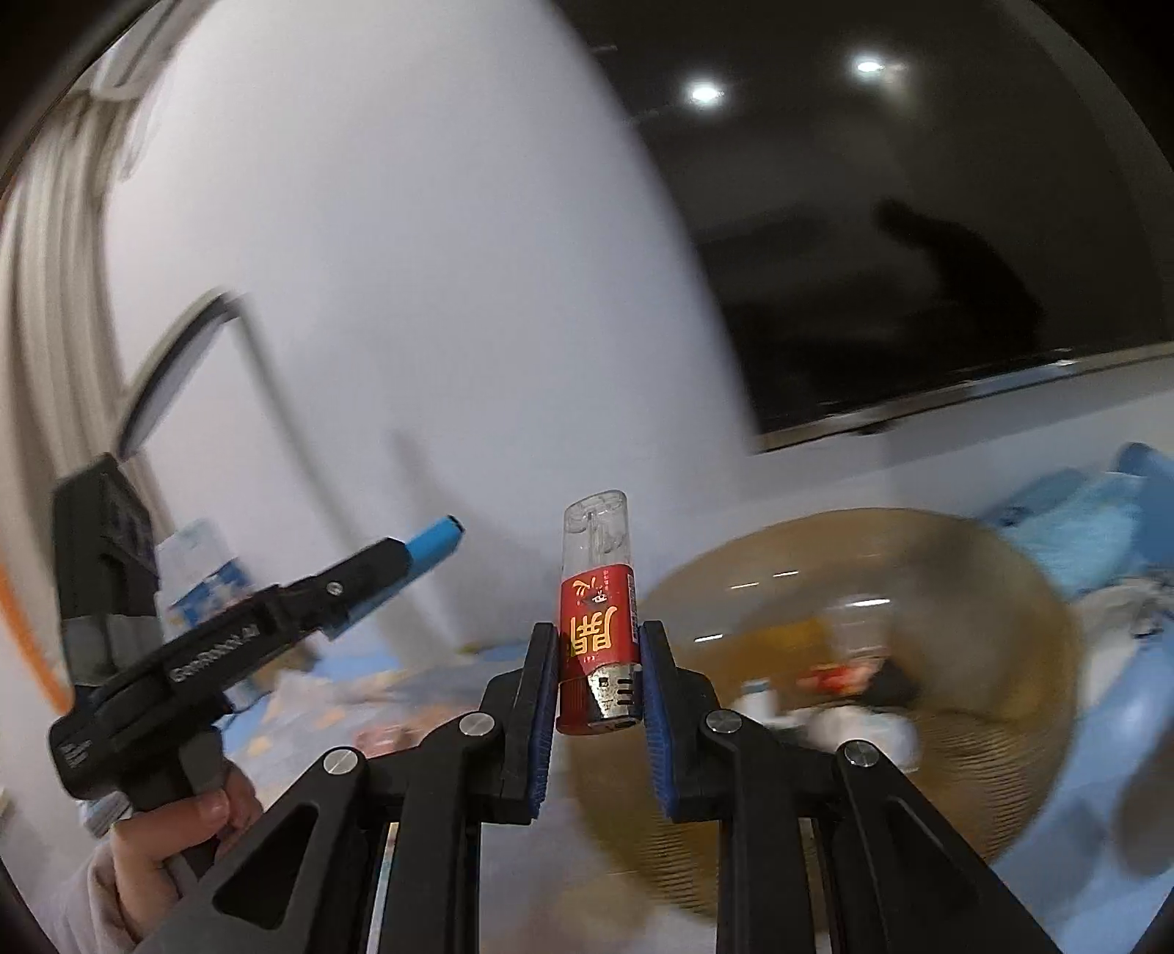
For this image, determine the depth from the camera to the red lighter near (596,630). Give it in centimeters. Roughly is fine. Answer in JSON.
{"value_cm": 12}

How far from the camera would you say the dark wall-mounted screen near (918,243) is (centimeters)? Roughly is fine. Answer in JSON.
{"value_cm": 14}

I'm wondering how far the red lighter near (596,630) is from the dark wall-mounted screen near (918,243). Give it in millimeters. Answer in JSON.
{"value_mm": 227}

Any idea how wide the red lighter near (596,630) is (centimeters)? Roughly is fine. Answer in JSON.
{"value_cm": 2}

